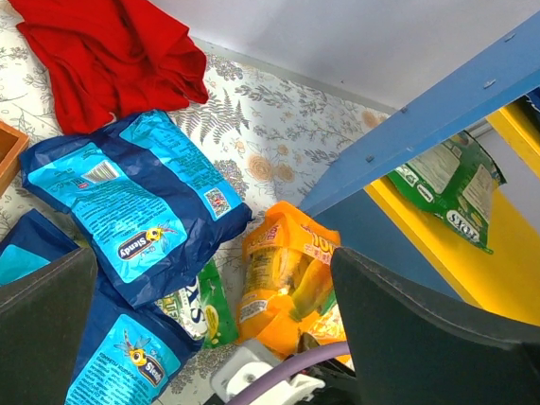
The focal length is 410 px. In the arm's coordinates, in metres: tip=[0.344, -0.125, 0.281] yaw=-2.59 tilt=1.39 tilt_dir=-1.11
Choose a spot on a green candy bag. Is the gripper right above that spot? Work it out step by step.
Green candy bag: at (448, 181)
Going straight down, the gripper lands at: (77, 346)
Gap right in the image ≈ 0.331 m
Gap up in the image ≈ 0.173 m
Image right, in the arm's axes = (cos(yaw), sin(yaw)) = (cos(-2.59), sin(-2.59)) = (-0.852, -0.524)
Image up, in the arm's axes = (-sin(yaw), cos(yaw)) = (0.524, -0.852)
Move = gap right · image right + gap up · image up = 0.331 · (-0.852, -0.524) + 0.173 · (0.524, -0.852) = (-0.191, -0.321) m
Target = tip + move = (0.344, -0.125) + (-0.191, -0.321) = (0.153, -0.446) m
Distance to move = √((-0.191)² + (-0.321)²) = 0.374 m
Lined up (within 0.02 m)? 0.374 ≥ 0.02, so no
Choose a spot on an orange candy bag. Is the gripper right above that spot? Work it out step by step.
Orange candy bag: at (287, 305)
Going straight down, the gripper lands at: (77, 346)
Gap right in the image ≈ 0.178 m
Gap up in the image ≈ 0.043 m
Image right, in the arm's axes = (cos(yaw), sin(yaw)) = (cos(-2.59), sin(-2.59)) = (-0.852, -0.524)
Image up, in the arm's axes = (-sin(yaw), cos(yaw)) = (0.524, -0.852)
Move = gap right · image right + gap up · image up = 0.178 · (-0.852, -0.524) + 0.043 · (0.524, -0.852) = (-0.129, -0.130) m
Target = tip + move = (0.344, -0.125) + (-0.129, -0.130) = (0.215, -0.255) m
Distance to move = √((-0.129)² + (-0.130)²) = 0.183 m
Lined up (within 0.02 m)? 0.183 ≥ 0.02, so no
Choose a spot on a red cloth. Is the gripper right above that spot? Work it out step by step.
Red cloth: at (120, 56)
Going straight down, the gripper lands at: (77, 346)
Gap right in the image ≈ -0.013 m, after correcting for the viewing angle (in raw pixels, the point is right of the landing spot)
Gap up in the image ≈ 0.303 m
Image right, in the arm's axes = (cos(yaw), sin(yaw)) = (cos(-2.59), sin(-2.59)) = (-0.852, -0.524)
Image up, in the arm's axes = (-sin(yaw), cos(yaw)) = (0.524, -0.852)
Move = gap right · image right + gap up · image up = -0.013 · (-0.852, -0.524) + 0.303 · (0.524, -0.852) = (0.170, -0.251) m
Target = tip + move = (0.344, -0.125) + (0.170, -0.251) = (0.514, -0.376) m
Distance to move = √(0.170² + (-0.251)²) = 0.303 m
Lined up (within 0.02 m)? 0.303 ≥ 0.02, so no
